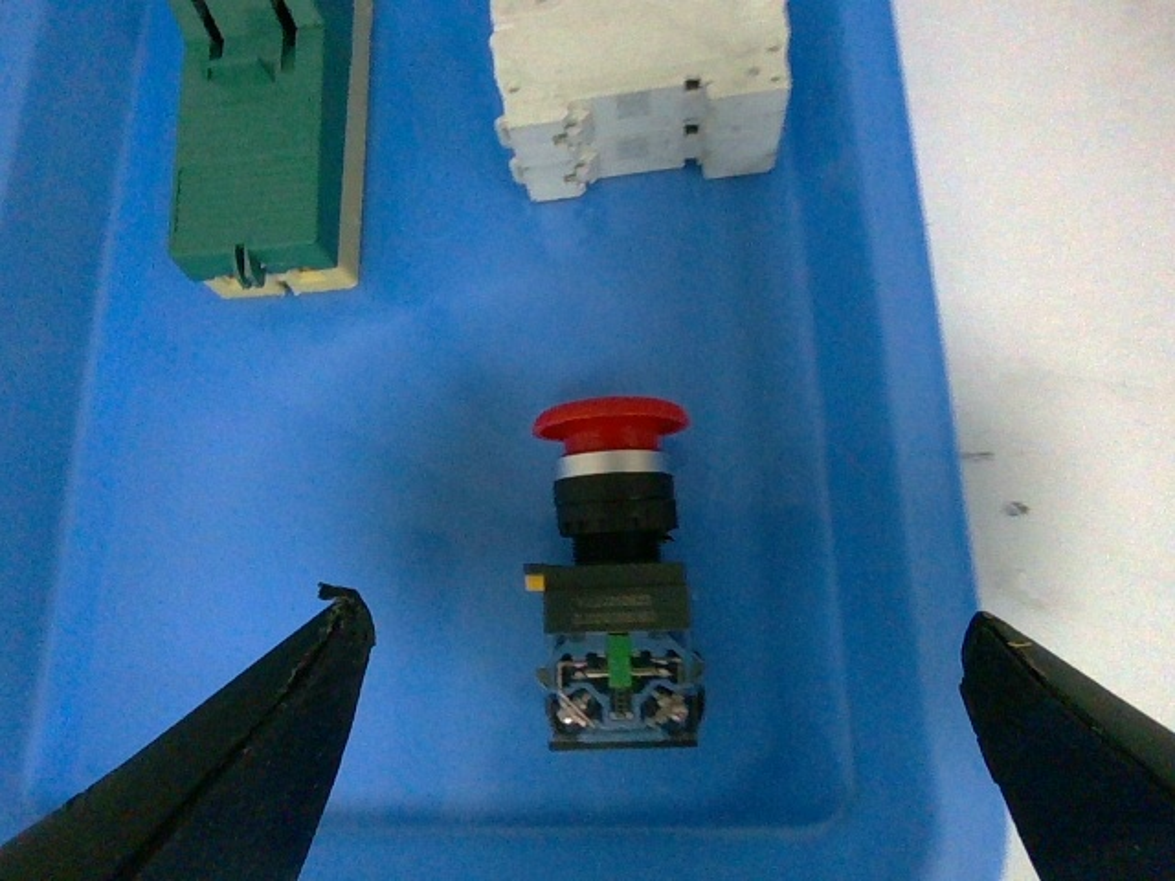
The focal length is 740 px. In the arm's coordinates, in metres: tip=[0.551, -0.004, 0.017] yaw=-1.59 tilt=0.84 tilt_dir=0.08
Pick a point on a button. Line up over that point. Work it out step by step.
Button: at (612, 571)
Spot straight below the gripper: (652, 633)
Offset right in the picture ≈ -0.009 m
Offset up in the picture ≈ 0.013 m
Picture right, in the arm's axes = (cos(yaw), sin(yaw)) = (cos(-1.59), sin(-1.59)) = (-0.019, -1.000)
Picture up, in the arm's axes = (-sin(yaw), cos(yaw)) = (1.000, -0.019)
Move = offset right * picture right + offset up * picture up = -0.009 * (-0.019, -1.000) + 0.013 * (1.000, -0.019) = (0.013, 0.009) m
New position = tip + move = (0.551, -0.004) + (0.013, 0.009) = (0.564, 0.005) m
Distance to move = sqrt(0.013^2 + 0.009^2) = 0.016 m
Lined up before moving (within 0.02 m)? 0.016 < 0.02, so yes
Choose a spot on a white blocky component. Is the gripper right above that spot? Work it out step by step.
White blocky component: at (643, 92)
Spot straight below the gripper: (652, 633)
Offset right in the picture ≈ 0.000 m
Offset up in the picture ≈ 0.129 m
Picture right, in the arm's axes = (cos(yaw), sin(yaw)) = (cos(-1.59), sin(-1.59)) = (-0.019, -1.000)
Picture up, in the arm's axes = (-sin(yaw), cos(yaw)) = (1.000, -0.019)
Move = offset right * picture right + offset up * picture up = 0.000 * (-0.019, -1.000) + 0.129 * (1.000, -0.019) = (0.129, -0.002) m
New position = tip + move = (0.551, -0.004) + (0.129, -0.002) = (0.680, -0.006) m
Distance to move = sqrt(0.129^2 + (-0.002)^2) = 0.129 m
Lined up (within 0.02 m)? 0.129 >= 0.02, so no
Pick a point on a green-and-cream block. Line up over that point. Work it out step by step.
Green-and-cream block: at (267, 145)
Spot straight below the gripper: (652, 633)
Offset right in the picture ≈ -0.100 m
Offset up in the picture ≈ 0.125 m
Picture right, in the arm's axes = (cos(yaw), sin(yaw)) = (cos(-1.59), sin(-1.59)) = (-0.019, -1.000)
Picture up, in the arm's axes = (-sin(yaw), cos(yaw)) = (1.000, -0.019)
Move = offset right * picture right + offset up * picture up = -0.100 * (-0.019, -1.000) + 0.125 * (1.000, -0.019) = (0.127, 0.098) m
New position = tip + move = (0.551, -0.004) + (0.127, 0.098) = (0.678, 0.094) m
Distance to move = sqrt(0.127^2 + 0.098^2) = 0.160 m
Lined up before moving (within 0.02 m)? 0.160 >= 0.02, so no
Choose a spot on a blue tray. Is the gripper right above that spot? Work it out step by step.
Blue tray: at (184, 514)
Spot straight below the gripper: (652, 633)
Offset right in the picture ≈ -0.132 m
Offset up in the picture ≈ 0.033 m
Picture right, in the arm's axes = (cos(yaw), sin(yaw)) = (cos(-1.59), sin(-1.59)) = (-0.019, -1.000)
Picture up, in the arm's axes = (-sin(yaw), cos(yaw)) = (1.000, -0.019)
Move = offset right * picture right + offset up * picture up = -0.132 * (-0.019, -1.000) + 0.033 * (1.000, -0.019) = (0.036, 0.131) m
New position = tip + move = (0.551, -0.004) + (0.036, 0.131) = (0.587, 0.127) m
Distance to move = sqrt(0.036^2 + 0.131^2) = 0.136 m
Lined up (within 0.02 m)? 0.136 >= 0.02, so no
